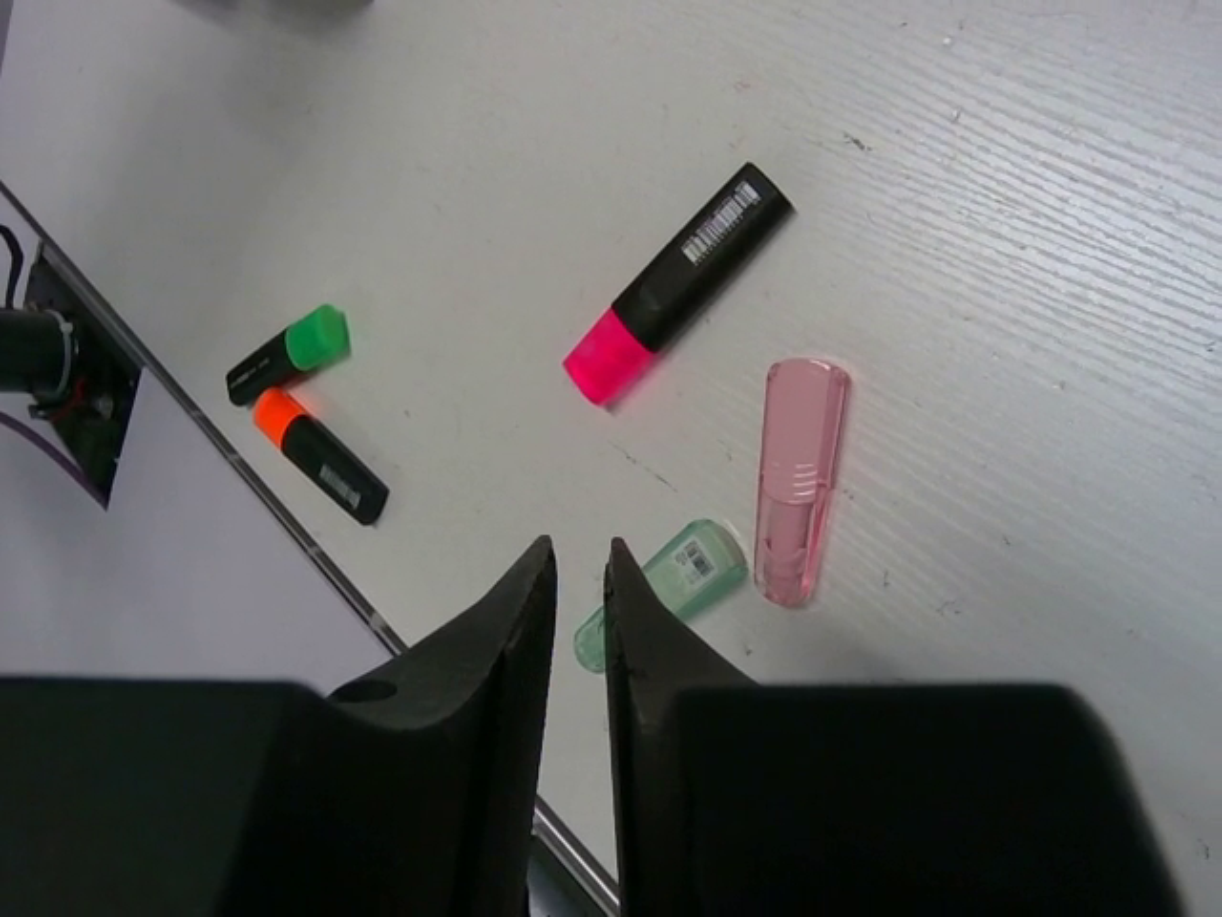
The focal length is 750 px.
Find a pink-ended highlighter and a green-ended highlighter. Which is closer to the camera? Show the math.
Pink-ended highlighter: pixel (808, 390), depth ≈ 25.2 cm
Green-ended highlighter: pixel (312, 342), depth ≈ 39.4 cm
Compare the depths: 25.2 < 39.4
Closer: pink-ended highlighter
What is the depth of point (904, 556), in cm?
24.7
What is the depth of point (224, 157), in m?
0.46
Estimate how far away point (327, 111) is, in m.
0.41
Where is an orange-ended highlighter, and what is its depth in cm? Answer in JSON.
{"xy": [308, 444], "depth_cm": 39.8}
